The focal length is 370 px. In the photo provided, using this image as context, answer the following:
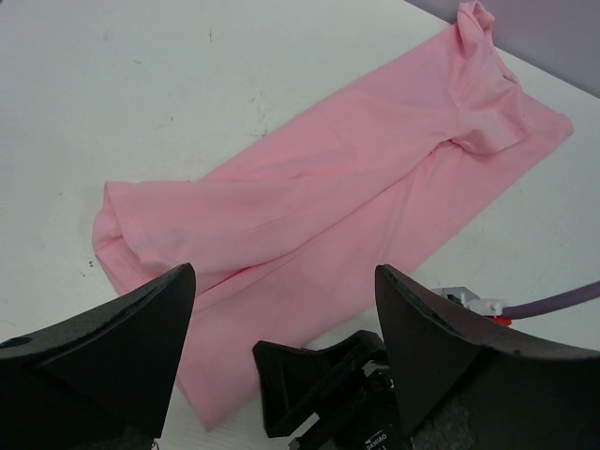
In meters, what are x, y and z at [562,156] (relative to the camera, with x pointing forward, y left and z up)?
(0.504, -0.367, 0.101)

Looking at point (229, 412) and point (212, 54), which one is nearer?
point (229, 412)

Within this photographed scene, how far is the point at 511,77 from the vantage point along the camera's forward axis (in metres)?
0.518

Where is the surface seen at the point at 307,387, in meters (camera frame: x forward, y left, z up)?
(0.254, -0.006, -0.109)

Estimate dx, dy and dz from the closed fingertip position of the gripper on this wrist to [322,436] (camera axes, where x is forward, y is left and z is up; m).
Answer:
(0.080, -0.021, -0.113)

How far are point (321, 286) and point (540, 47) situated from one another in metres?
0.479

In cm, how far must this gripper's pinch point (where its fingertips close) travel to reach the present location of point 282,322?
21.3

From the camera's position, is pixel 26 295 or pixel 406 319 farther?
pixel 26 295

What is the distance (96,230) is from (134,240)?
0.043 metres

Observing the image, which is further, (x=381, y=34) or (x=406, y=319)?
(x=381, y=34)

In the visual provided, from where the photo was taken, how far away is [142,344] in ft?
0.326

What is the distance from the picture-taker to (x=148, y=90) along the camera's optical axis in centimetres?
37.7

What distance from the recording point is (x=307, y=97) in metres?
0.423

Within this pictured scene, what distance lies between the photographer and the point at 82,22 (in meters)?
0.379

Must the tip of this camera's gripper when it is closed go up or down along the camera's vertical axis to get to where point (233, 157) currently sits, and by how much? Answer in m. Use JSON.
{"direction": "up", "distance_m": 0.090}

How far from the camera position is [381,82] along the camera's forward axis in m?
0.457

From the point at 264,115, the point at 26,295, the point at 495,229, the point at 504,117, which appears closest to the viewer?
the point at 26,295

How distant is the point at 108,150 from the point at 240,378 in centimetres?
24.7

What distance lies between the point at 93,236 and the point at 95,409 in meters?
0.288

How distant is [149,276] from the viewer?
323 mm

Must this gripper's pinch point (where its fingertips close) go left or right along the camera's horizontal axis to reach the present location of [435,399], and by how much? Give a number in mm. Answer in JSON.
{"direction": "right", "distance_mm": 37}

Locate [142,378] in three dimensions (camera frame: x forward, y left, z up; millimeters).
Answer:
(99, 42, -41)

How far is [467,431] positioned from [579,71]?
0.662 m

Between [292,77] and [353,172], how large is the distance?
0.133 m

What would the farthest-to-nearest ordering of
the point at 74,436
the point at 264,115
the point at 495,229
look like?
1. the point at 495,229
2. the point at 264,115
3. the point at 74,436

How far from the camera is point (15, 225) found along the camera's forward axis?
0.314m

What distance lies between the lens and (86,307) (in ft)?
1.023
